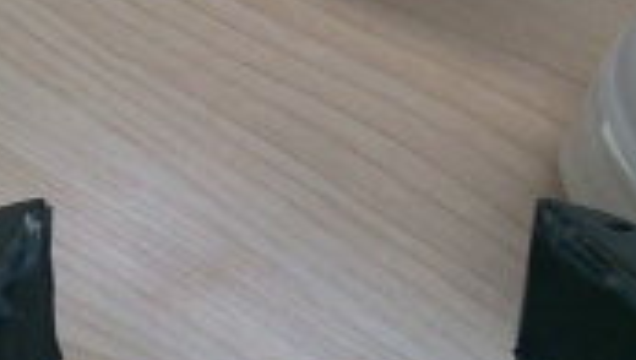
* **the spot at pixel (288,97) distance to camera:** 20.3 cm.
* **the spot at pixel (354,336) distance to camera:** 16.4 cm.
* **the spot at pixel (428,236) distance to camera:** 17.8 cm.
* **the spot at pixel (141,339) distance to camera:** 16.3 cm.
